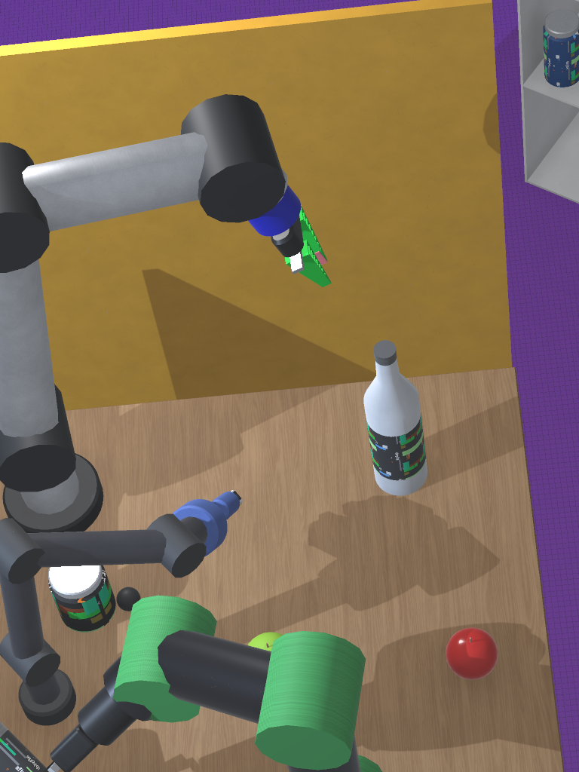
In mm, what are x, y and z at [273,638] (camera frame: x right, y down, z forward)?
(-22, 339, 2965)

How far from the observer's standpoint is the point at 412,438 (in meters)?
3.050

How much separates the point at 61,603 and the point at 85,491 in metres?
0.213

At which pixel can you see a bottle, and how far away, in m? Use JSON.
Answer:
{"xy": [394, 426], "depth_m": 3.011}

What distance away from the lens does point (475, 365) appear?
375.8 centimetres

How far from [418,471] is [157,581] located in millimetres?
398

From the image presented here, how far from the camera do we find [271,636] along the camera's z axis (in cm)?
296.9

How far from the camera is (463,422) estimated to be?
126.50 inches

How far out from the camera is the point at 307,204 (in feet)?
11.166

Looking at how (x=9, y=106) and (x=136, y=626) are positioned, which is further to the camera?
(x=9, y=106)

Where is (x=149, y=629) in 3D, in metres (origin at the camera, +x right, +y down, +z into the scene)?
(-0.171, 0.297, 2.694)

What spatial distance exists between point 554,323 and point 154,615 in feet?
5.676

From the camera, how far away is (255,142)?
2709 mm

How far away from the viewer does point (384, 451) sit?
306.8 centimetres

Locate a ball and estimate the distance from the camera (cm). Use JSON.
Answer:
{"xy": [127, 598], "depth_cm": 306.7}

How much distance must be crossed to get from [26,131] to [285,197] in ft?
1.979

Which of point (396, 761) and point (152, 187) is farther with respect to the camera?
point (396, 761)

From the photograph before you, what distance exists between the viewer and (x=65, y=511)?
3.159m

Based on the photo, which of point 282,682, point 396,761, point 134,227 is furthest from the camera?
point 134,227
